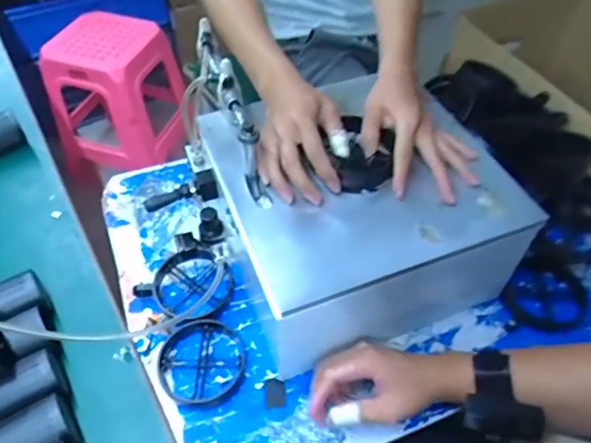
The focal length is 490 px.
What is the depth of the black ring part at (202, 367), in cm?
55.7
